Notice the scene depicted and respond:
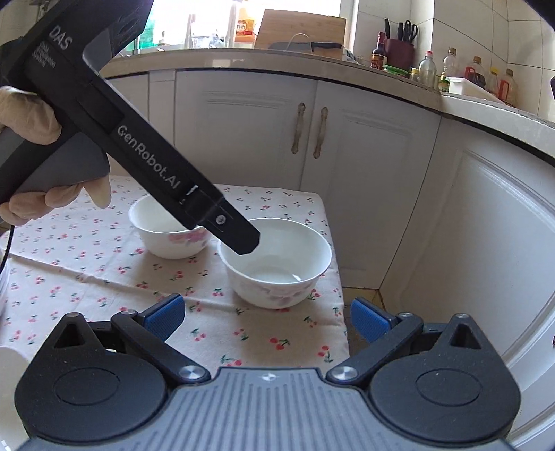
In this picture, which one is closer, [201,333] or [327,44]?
[201,333]

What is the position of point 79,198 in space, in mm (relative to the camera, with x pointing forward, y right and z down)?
(400, -367, -77)

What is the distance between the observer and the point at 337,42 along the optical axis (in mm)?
788

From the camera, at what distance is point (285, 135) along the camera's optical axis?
0.655m

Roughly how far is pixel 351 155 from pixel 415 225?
0.306 metres

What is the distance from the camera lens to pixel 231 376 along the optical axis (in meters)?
0.056

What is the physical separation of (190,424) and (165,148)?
0.090 metres

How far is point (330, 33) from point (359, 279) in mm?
995

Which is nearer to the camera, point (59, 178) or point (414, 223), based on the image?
point (59, 178)

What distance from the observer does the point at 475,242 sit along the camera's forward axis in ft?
1.433

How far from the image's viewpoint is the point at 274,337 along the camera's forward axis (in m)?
0.219

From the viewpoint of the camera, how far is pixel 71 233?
31.2 cm

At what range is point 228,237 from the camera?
13.0cm

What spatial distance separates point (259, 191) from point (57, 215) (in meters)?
0.385

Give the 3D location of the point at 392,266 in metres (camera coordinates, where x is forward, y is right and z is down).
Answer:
(0.853, 0.445, 0.102)

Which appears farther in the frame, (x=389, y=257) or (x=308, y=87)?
(x=389, y=257)

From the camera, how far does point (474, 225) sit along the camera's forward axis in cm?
44.1

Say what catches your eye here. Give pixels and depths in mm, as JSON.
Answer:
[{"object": "pale countertop", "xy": [312, 70], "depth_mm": 511}, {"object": "wooden cutting board", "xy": [297, 28], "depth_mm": 782}, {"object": "knife block", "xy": [398, 52], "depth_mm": 748}]
